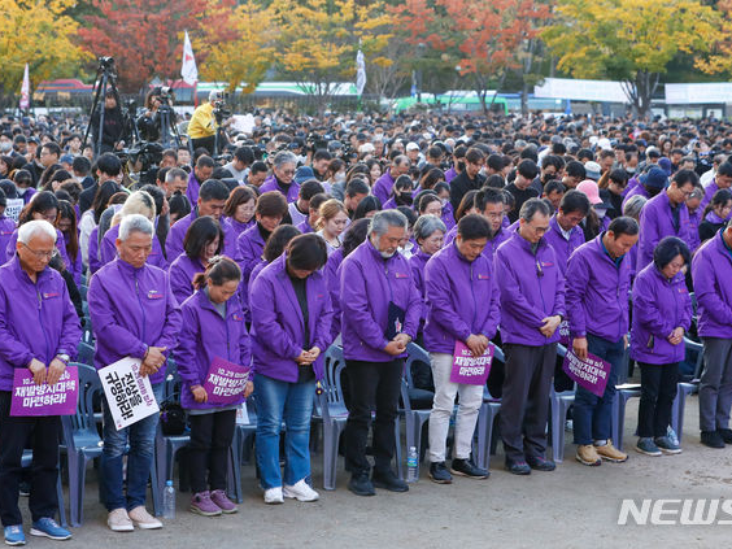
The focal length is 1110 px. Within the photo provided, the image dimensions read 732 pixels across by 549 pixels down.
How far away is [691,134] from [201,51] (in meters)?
23.8

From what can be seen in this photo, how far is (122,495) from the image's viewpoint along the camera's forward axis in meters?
6.47

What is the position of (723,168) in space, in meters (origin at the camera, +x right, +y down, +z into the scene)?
(3.71, -1.11, 11.63)

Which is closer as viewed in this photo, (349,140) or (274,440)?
(274,440)

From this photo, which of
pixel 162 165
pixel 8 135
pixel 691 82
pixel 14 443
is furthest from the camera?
pixel 691 82

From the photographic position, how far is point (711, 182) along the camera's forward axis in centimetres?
1308

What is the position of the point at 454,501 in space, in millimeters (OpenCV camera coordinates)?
(567, 1448, 7109)

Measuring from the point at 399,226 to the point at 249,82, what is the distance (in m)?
43.9

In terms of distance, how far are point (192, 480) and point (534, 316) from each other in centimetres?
252

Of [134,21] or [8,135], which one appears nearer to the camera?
[8,135]

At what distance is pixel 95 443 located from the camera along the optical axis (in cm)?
653

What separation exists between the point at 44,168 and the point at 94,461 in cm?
665

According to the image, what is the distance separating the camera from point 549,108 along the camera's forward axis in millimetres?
55173

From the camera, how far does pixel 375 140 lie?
18787 millimetres

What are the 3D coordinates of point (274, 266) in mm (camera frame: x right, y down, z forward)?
(-564, -48, 6850)

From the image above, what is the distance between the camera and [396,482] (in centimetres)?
730

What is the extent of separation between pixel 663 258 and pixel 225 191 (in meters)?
3.29

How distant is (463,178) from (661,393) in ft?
15.0

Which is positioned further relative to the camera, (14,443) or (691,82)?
(691,82)

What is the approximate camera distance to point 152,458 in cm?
655

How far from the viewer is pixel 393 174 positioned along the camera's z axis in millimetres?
12351

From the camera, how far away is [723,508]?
7101 mm

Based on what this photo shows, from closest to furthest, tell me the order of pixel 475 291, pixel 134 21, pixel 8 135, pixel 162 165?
pixel 475 291 → pixel 162 165 → pixel 8 135 → pixel 134 21
